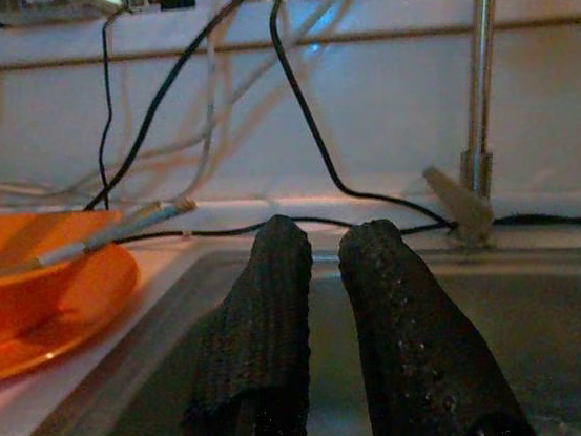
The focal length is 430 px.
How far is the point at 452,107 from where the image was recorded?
39.4 centimetres

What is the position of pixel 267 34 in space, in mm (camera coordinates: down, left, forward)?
(-177, 22, 396)

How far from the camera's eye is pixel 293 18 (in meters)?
0.379

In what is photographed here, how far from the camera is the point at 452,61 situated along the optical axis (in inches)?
15.09

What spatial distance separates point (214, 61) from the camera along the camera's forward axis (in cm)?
41.4

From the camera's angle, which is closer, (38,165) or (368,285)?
(368,285)

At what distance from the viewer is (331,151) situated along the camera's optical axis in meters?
0.428

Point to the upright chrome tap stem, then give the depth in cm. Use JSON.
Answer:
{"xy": [478, 80], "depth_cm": 35.0}

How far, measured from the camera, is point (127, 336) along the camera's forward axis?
0.962ft

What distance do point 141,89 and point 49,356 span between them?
0.284 metres

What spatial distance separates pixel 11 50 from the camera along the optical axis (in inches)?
17.52

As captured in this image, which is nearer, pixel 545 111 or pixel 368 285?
pixel 368 285

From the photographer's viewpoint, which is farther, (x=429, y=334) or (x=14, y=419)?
(x=14, y=419)

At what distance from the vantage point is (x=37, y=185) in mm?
493

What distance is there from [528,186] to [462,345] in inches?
16.68

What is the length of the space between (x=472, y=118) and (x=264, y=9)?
0.217m

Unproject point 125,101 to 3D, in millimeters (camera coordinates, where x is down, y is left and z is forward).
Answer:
(-123, 174, 441)

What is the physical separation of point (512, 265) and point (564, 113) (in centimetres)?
16.3
